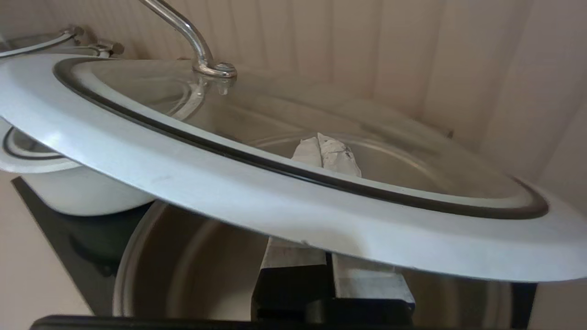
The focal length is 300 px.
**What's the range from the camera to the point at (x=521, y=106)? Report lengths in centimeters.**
Approximately 33.4 cm

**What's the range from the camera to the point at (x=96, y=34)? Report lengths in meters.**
Approximately 0.971 m

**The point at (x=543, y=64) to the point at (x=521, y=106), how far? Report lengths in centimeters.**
Approximately 4.8 cm

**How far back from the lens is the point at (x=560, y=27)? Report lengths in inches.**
Approximately 11.2 in

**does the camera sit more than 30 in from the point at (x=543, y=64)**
Nope

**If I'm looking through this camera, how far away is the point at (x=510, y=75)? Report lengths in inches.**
Approximately 12.9 in

